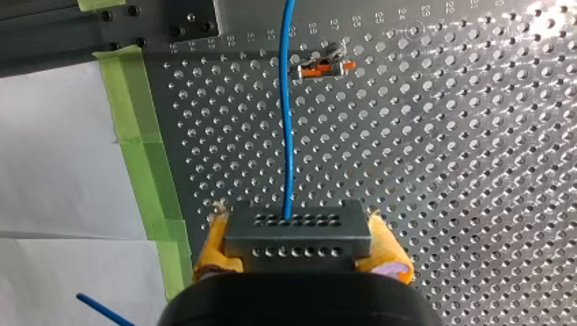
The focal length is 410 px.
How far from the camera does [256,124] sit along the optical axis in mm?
419

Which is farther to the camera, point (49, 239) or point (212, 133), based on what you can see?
point (49, 239)

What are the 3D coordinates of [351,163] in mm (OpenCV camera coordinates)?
(63, -11, 417)

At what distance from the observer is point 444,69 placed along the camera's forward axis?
0.374m

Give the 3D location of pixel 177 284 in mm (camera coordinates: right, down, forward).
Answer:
(-138, 135, 503)

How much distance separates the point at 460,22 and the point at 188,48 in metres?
0.253

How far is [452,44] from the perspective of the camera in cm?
36.6

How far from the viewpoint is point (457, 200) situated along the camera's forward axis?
16.21 inches

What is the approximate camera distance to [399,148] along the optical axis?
404 millimetres

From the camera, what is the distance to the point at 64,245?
0.515 meters

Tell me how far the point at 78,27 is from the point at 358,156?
1.035ft

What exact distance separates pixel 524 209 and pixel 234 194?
295 millimetres

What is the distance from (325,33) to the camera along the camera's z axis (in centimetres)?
38.0

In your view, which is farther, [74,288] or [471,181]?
[74,288]

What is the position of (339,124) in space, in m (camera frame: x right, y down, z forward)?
(0.049, -0.050, 0.405)

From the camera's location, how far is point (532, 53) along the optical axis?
35.8 cm

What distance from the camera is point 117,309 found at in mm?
543

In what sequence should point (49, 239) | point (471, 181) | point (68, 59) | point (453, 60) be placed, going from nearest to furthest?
point (453, 60), point (471, 181), point (68, 59), point (49, 239)

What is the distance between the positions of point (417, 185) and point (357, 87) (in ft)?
0.380

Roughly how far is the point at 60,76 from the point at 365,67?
319mm

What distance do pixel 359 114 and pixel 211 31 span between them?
0.163 meters

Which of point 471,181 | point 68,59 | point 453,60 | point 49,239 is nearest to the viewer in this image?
point 453,60

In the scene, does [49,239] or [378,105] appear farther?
[49,239]
